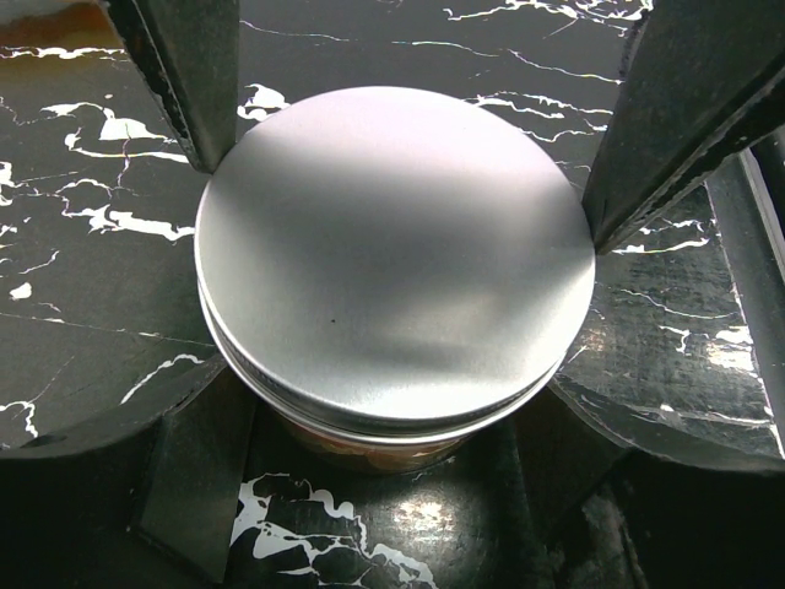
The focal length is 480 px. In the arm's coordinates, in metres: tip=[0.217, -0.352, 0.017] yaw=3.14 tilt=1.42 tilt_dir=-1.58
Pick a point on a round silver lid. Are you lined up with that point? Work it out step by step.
Round silver lid: pixel (396, 250)
Where the gripper would land if lowered vertically: (388, 360)
Error right in the picture: about -0.002 m
Error up in the picture: about -0.005 m (measured in the arm's xy plane; from this camera angle, the point appears above the landing spot)
Picture right, in the arm's axes = (cos(yaw), sin(yaw)) = (cos(3.14), sin(3.14)) = (-1.000, 0.002)
Picture up, in the arm's axes = (-sin(yaw), cos(yaw)) = (-0.002, -1.000)
Move = error right * picture right + error up * picture up = -0.002 * (-1.000, 0.002) + (-0.005) * (-0.002, -1.000) = (0.002, 0.005) m
Goal = tip + move = (0.217, -0.352) + (0.002, 0.005) = (0.219, -0.347) m
Length of the move = sqrt(0.002^2 + 0.005^2) = 0.005 m
Lined up (within 0.02 m)? 0.005 < 0.02, so yes
